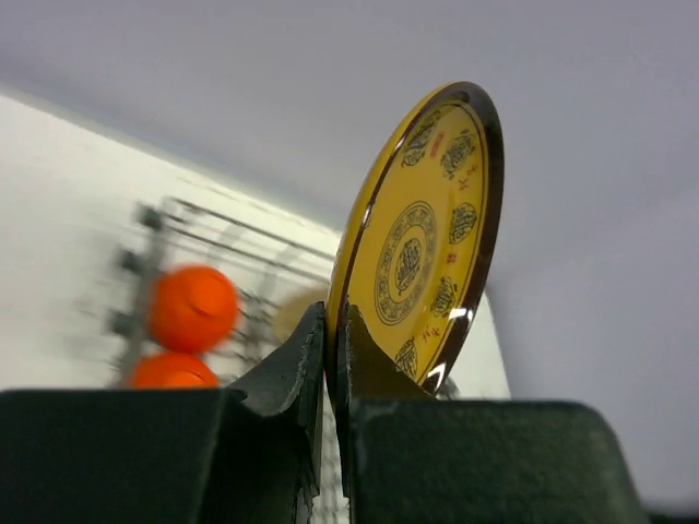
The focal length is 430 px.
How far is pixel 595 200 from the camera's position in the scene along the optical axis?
80.3 cm

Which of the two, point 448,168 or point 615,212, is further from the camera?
point 615,212

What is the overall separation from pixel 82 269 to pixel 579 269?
2.999 ft

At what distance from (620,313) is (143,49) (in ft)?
2.991

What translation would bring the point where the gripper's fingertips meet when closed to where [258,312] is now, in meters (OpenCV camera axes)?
(-0.127, 0.041, 0.437)

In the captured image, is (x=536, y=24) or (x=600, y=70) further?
(x=600, y=70)

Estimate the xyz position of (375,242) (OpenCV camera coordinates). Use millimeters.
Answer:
(7, -9, 169)

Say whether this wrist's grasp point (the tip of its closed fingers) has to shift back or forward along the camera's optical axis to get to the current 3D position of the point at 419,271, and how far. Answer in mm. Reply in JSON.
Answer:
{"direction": "forward", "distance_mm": 56}

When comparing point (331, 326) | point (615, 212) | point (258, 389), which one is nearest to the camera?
point (258, 389)

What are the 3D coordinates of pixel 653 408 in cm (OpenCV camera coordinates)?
(52.7, 25.5, 74.6)

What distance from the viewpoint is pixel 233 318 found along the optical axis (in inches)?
19.63

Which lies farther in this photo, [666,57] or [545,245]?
[545,245]

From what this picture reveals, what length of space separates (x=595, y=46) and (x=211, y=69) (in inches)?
19.08

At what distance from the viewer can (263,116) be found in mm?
583

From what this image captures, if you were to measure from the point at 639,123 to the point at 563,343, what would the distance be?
46.0 centimetres

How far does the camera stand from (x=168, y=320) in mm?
459

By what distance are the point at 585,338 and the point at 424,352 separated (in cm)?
79.1

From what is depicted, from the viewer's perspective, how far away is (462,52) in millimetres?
526

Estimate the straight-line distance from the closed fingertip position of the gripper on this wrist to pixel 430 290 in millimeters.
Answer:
84

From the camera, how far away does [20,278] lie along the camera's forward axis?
424 millimetres

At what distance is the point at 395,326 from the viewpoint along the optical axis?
0.662ft

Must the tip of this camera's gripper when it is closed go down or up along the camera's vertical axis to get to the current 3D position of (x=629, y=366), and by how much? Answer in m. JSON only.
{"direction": "down", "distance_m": 0.166}

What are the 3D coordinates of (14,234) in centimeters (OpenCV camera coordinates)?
(-35.6, -3.2, 43.8)

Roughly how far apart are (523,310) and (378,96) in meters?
0.651

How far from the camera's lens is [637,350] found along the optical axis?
0.792 meters

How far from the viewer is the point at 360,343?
106mm

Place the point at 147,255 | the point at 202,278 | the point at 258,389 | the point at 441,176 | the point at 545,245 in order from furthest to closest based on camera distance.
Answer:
1. the point at 545,245
2. the point at 202,278
3. the point at 147,255
4. the point at 441,176
5. the point at 258,389
